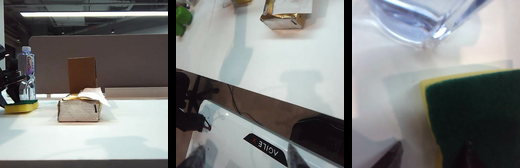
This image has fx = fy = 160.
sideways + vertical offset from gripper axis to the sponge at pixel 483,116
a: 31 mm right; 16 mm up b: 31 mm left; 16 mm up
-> a
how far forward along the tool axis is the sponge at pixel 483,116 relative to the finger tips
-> 10 mm
